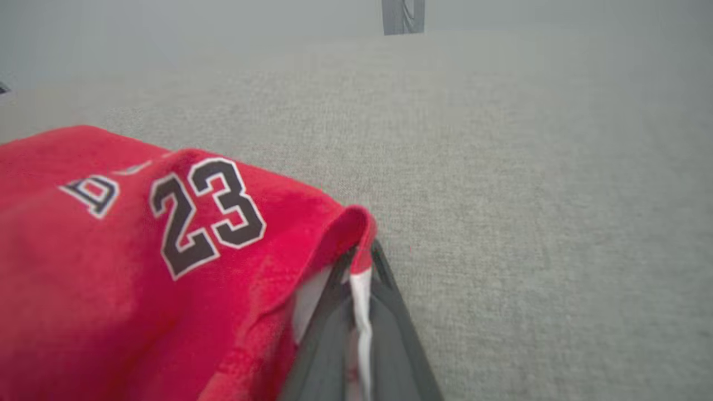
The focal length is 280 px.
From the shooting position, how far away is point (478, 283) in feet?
0.302

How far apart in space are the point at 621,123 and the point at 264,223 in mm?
171

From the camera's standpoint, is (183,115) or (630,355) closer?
(630,355)

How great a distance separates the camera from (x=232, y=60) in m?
0.236

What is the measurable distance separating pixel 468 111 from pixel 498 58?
0.217 feet

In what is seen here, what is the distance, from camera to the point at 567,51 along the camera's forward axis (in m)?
0.173

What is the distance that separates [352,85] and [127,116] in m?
0.169

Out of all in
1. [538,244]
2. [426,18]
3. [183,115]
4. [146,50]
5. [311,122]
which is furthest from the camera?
[146,50]

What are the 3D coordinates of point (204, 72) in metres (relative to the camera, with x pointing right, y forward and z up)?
(-0.128, 0.229, 0.127)

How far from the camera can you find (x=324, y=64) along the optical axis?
204 mm

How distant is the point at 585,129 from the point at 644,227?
56 mm

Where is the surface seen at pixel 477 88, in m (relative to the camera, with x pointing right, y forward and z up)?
(0.070, 0.157, 0.078)

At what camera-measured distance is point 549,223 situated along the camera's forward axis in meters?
0.101

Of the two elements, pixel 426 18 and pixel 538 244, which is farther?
pixel 426 18

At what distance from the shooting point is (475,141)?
0.131 m

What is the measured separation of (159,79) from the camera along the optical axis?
0.236 meters

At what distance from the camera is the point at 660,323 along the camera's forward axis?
0.078m

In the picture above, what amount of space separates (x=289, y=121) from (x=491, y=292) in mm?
138

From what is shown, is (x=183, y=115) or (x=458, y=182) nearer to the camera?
(x=458, y=182)

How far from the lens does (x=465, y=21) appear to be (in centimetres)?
45.0

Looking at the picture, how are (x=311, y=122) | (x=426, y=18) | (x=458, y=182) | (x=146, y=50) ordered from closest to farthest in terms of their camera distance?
(x=458, y=182), (x=311, y=122), (x=426, y=18), (x=146, y=50)

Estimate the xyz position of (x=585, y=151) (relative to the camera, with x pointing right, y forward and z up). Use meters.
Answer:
(0.101, 0.118, 0.032)

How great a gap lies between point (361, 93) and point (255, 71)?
101mm
